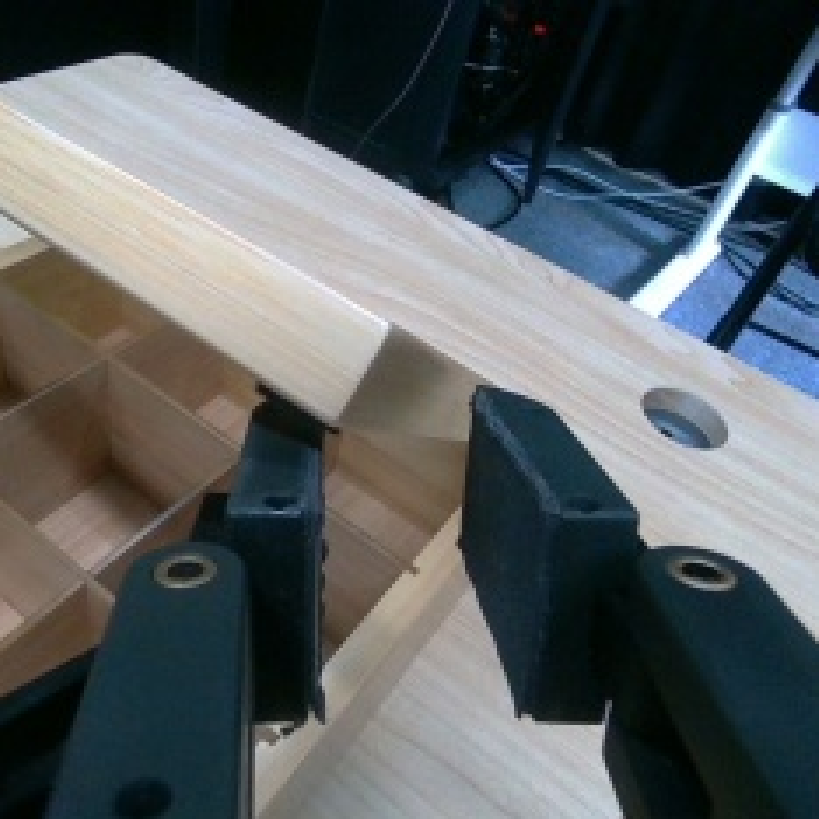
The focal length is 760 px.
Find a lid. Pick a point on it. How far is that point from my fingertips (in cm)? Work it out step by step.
Where the fingertips would meet: pixel (380, 478), depth ≈ 11.2 cm
Lid: pixel (106, 211), depth ≈ 9.2 cm
Ahead = object depth - fingertip depth = 9.2 - 11.2 = -2.0 cm
Right of the fingertips ≈ -3.5 cm
Down from the fingertips ≈ -3.4 cm
Total distance = √(ahead² + right² + down²) = √((-2.0)² + (-3.5)² + (-3.4)²) = 5.3 cm
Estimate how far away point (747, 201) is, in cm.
188.3
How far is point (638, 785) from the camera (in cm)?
6.4
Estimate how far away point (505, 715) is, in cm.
28.6
